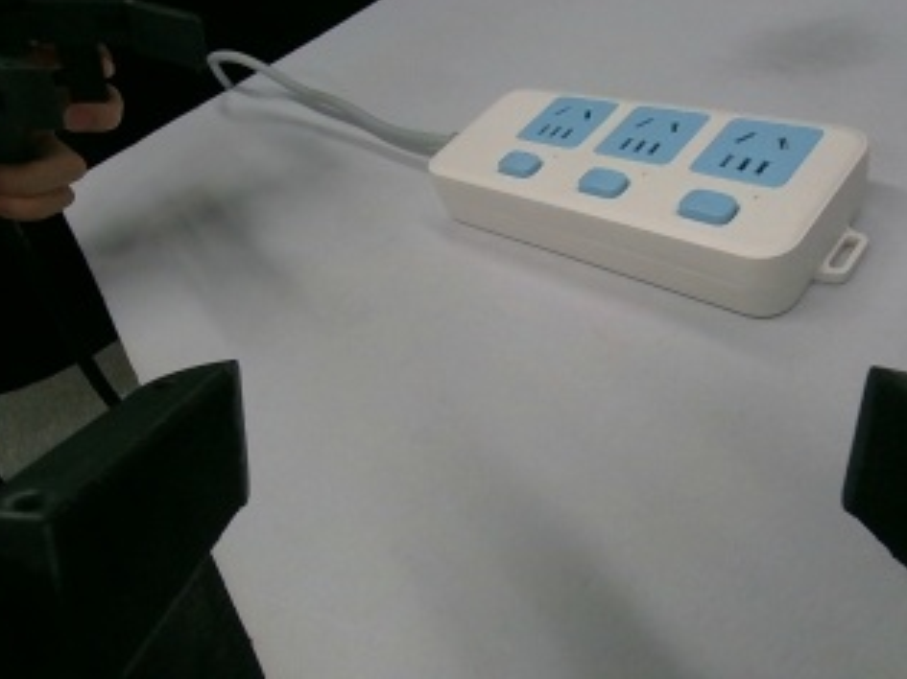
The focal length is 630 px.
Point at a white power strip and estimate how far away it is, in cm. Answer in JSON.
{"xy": [698, 197], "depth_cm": 20.7}
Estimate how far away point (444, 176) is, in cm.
27.0
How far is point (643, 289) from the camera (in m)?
0.23
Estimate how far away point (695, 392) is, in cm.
19.4
